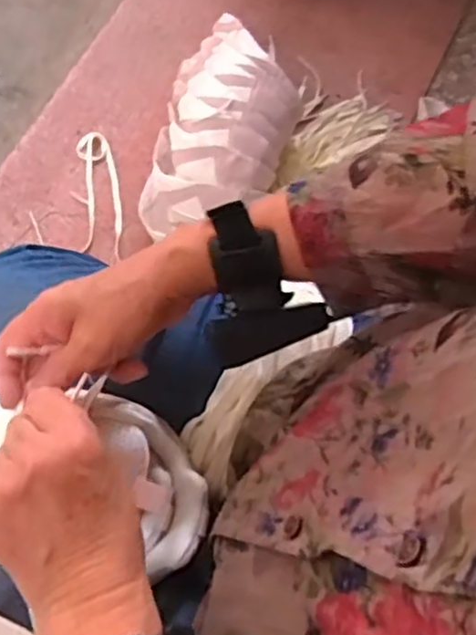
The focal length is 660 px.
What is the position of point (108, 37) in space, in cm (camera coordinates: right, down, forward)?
(-21.0, -45.6, 100.8)

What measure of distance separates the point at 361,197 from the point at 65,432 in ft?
0.62

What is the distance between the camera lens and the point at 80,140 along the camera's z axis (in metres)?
0.95

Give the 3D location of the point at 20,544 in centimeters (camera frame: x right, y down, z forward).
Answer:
(-10.3, 10.3, 31.4)

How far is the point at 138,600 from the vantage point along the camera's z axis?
315 mm

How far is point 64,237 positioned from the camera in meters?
0.93

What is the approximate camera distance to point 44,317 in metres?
0.37

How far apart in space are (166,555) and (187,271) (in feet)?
0.62

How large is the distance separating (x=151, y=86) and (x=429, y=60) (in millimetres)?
483

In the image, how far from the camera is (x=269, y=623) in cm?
36.6

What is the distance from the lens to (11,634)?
1.245ft

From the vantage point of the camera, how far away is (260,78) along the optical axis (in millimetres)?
877

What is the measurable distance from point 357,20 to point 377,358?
3.059 ft

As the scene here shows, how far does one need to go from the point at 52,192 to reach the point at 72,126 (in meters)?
0.12

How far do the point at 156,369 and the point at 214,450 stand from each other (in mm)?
65

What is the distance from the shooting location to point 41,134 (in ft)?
3.11

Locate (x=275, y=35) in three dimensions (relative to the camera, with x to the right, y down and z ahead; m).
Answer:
(0.062, -0.484, 1.103)

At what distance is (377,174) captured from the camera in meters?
0.35
